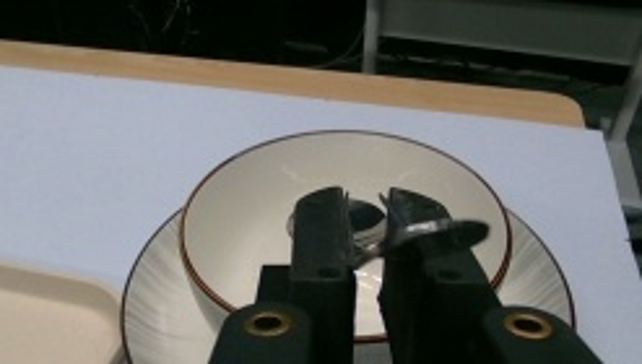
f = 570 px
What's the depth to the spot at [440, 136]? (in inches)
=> 13.2 inches
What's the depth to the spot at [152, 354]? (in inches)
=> 7.8 inches
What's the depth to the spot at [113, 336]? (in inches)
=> 8.6 inches
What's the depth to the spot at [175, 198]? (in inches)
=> 11.4 inches
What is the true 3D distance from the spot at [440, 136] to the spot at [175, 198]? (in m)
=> 0.156 meters
